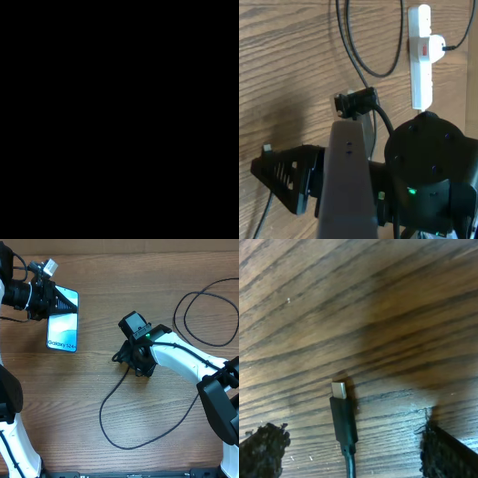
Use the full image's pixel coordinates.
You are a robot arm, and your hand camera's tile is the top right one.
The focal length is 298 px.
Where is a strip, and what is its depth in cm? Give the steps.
Location: (421, 47)
Endpoints: (410, 58), (442, 56)
Size in pixels = sqrt((442 - 410)^2 + (58 - 56)^2) = 32 px
Real size ≈ 6.4 cm
Distance from the camera = focal length * real size / size in pixels = 298 * 6.4 / 32 = 59.6 cm
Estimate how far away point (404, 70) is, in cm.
59.9
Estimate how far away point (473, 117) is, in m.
0.959
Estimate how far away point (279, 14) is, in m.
0.338
